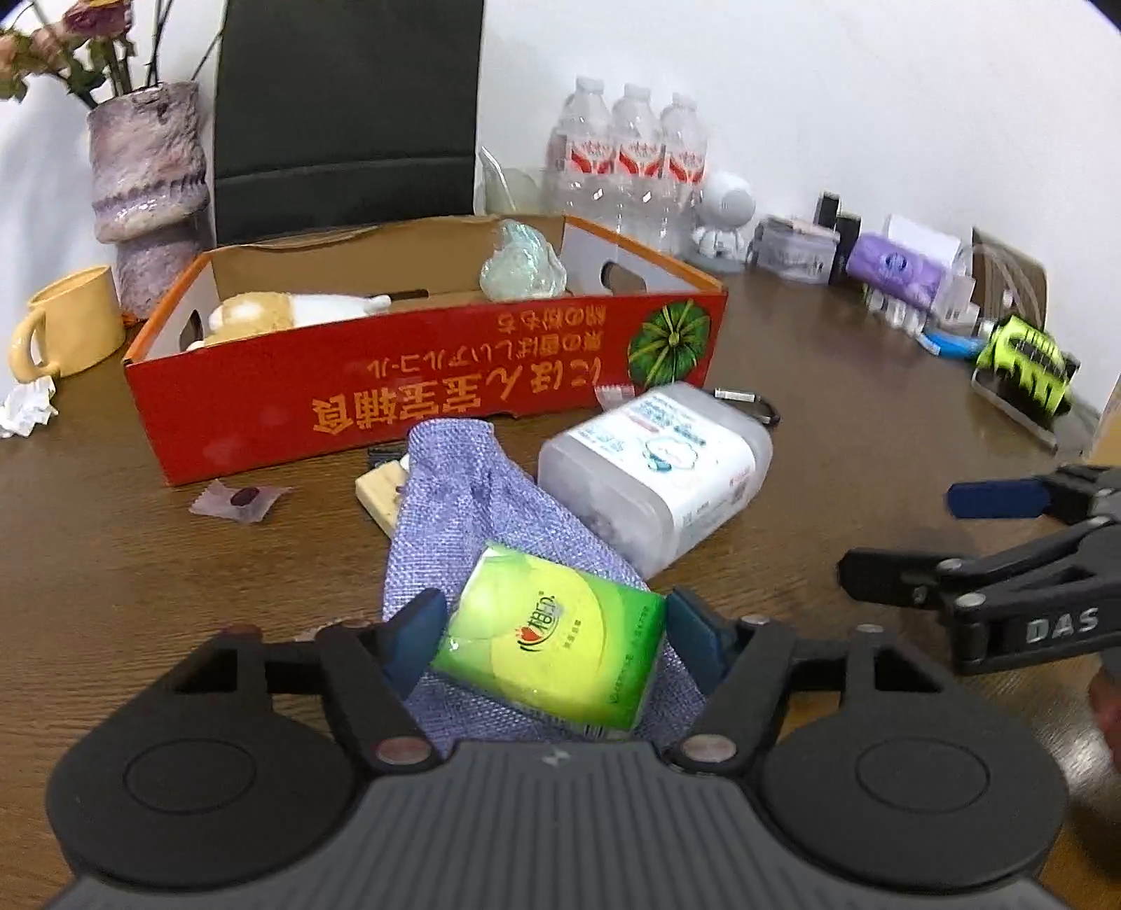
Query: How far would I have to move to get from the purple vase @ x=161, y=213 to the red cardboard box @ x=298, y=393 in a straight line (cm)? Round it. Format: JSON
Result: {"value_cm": 35}
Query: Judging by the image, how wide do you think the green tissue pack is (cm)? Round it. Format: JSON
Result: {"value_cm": 6}
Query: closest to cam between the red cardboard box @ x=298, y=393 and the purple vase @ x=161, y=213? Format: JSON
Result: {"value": "red cardboard box"}
